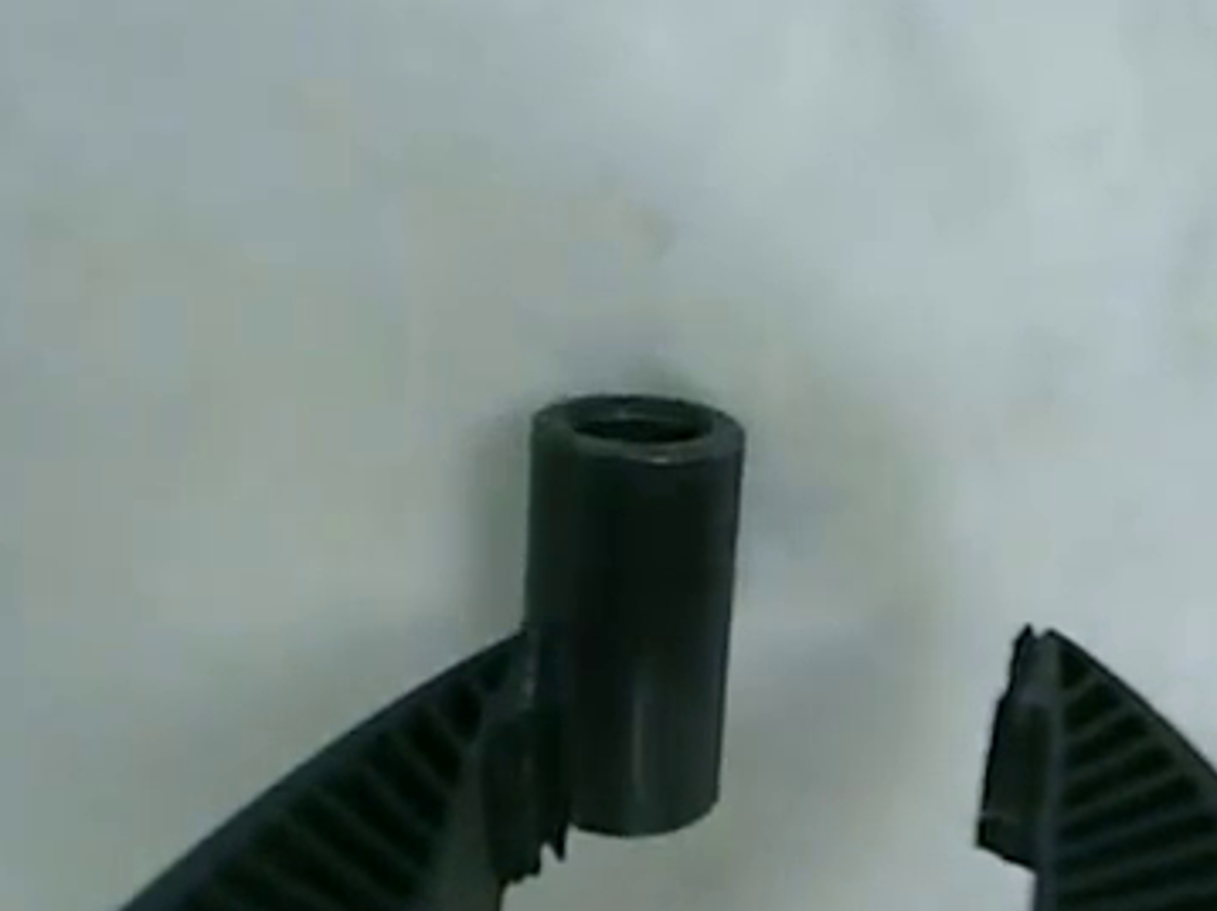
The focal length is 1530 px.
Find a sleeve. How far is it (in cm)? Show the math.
Position in the image: (644, 613)
Edge pixels: (620, 835), (639, 397)
Apparent span = √((639 - 620)² + (835 - 397)²) = 438 px
True span ≈ 3.9 cm
Distance = focal length · true span / apparent span = 1530 · 3.9 / 438 = 13.6 cm
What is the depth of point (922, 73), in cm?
13.2
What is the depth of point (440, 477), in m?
0.149
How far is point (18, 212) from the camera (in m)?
0.149
